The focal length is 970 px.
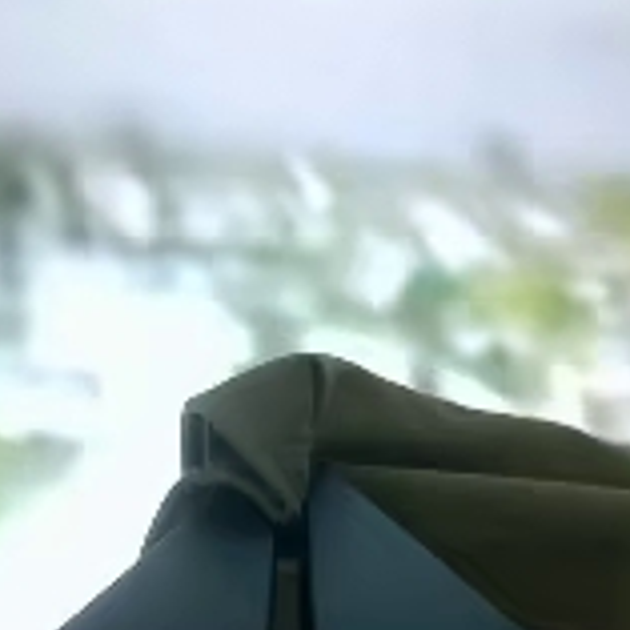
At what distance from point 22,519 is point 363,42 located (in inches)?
15.16

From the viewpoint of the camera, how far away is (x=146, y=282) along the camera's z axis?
1.897 ft

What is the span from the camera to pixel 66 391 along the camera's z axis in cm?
53.7

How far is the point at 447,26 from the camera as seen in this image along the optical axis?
66.1 cm

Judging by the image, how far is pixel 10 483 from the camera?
0.506 meters

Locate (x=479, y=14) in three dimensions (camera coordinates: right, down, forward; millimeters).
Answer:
(110, -202, 655)

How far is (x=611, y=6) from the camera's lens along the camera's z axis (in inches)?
25.90

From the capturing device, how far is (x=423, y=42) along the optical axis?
2.191 feet

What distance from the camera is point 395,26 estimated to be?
2.151 ft

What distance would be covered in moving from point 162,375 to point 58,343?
0.211 feet

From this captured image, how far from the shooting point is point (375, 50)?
2.189 feet

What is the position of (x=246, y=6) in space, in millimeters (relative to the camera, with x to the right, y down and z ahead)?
(-44, -201, 626)

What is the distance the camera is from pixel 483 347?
1.915 feet

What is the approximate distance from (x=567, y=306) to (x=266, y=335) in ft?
0.613

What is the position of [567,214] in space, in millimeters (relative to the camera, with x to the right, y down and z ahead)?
(164, -65, 639)

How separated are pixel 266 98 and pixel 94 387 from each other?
24.3 cm

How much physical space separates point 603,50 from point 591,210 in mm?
124

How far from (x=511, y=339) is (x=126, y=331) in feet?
0.754
